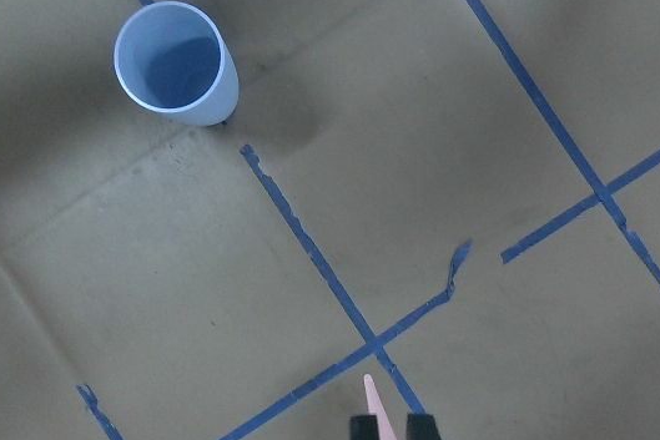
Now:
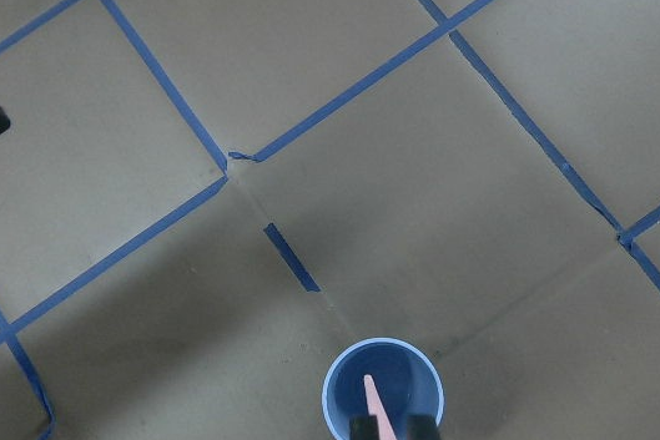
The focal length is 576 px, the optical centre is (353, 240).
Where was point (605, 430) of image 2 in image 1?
[411, 142]
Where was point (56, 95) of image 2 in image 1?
out of view
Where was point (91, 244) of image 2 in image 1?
out of view
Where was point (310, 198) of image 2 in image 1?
out of view
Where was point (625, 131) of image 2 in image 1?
out of view
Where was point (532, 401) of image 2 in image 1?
[346, 115]
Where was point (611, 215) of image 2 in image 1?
out of view
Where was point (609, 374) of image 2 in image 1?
[420, 92]
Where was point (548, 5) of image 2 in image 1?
out of view
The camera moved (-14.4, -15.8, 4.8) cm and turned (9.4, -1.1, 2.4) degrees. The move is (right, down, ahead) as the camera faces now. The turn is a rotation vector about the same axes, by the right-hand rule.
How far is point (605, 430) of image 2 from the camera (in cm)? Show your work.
Match in image 1: (411, 142)
Lens distortion: small
Corrected for the turn = (411, 142) rotated by (-9.4, 1.1, -2.4) degrees = (419, 235)
Shift in y = 235 - 430 = -195 px
Pixels from centre = 235 - 240 = -5 px
Depth = (focal length × move down - pixels from centre × move ahead) / shift = (576 × (-15.8) - (-5) × 4.8) / (-195) = (-9100.8 - (-24)) / (-195) = -9076.8 / (-195) = 46.5 cm
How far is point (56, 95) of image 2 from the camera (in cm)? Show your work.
Match in image 1: out of view, so can't triangulate
Depth by eye ≈ 53.6 cm
